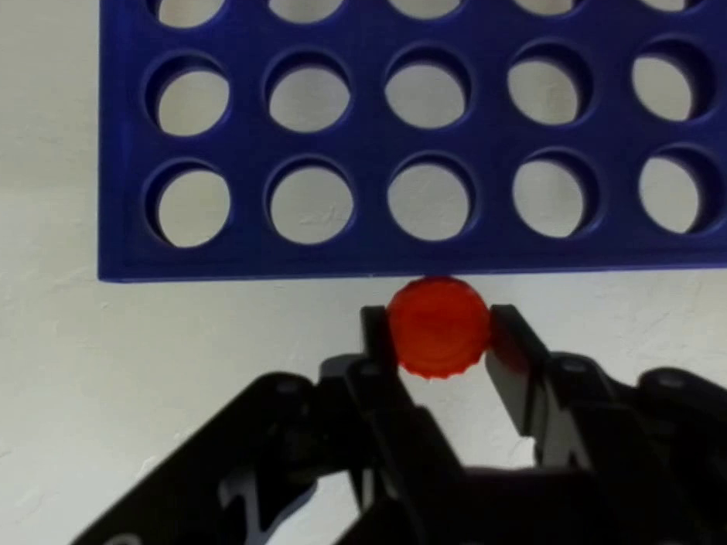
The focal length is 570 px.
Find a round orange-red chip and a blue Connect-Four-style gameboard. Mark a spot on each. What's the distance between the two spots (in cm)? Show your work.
Round orange-red chip: pixel (437, 310), depth ≈ 16.0 cm
Blue Connect-Four-style gameboard: pixel (368, 41), depth ≈ 16.4 cm
Gap in the image plane ≈ 8.0 cm
Depth gap = 16.4 - 16.0 = 0.4 cm
Total distance = √(gap in the image plane² + depth gap²) = √(8.0² + 0.4²) = 8.0 cm
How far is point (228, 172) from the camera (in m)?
0.161
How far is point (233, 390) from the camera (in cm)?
29.6
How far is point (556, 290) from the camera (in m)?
0.325
